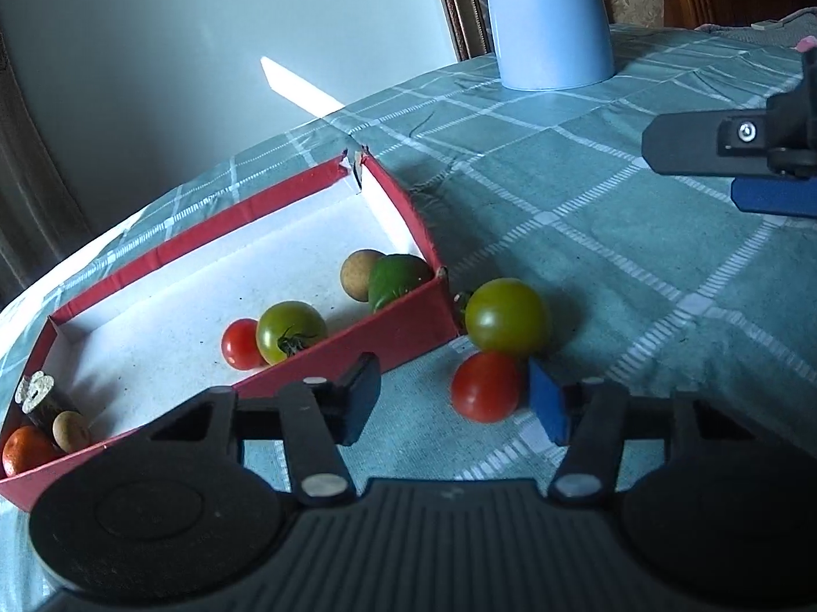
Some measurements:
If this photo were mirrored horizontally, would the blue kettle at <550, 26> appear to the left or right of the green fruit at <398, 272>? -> left
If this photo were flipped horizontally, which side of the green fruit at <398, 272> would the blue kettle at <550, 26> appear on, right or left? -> left
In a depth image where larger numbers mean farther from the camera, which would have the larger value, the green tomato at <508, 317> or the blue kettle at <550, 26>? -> the blue kettle
